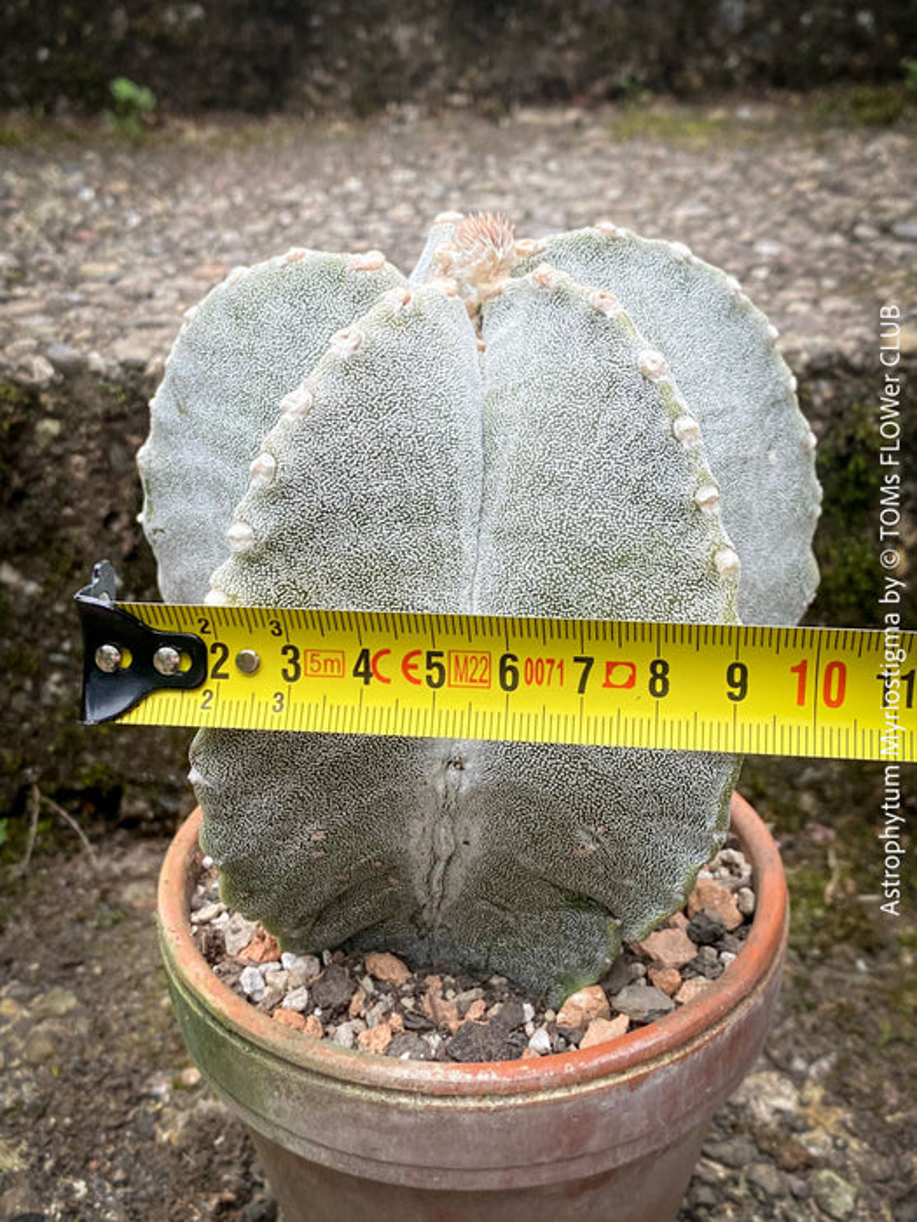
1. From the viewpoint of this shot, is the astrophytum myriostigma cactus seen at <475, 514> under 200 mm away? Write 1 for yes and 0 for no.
0
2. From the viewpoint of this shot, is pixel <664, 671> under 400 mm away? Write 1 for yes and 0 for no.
1
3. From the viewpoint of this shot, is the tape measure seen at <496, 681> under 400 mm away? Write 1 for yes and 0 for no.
1
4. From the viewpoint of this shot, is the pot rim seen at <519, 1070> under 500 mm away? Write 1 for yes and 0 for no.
1
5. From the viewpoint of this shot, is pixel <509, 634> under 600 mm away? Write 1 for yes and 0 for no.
1
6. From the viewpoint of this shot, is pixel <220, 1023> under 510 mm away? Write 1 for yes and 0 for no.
1
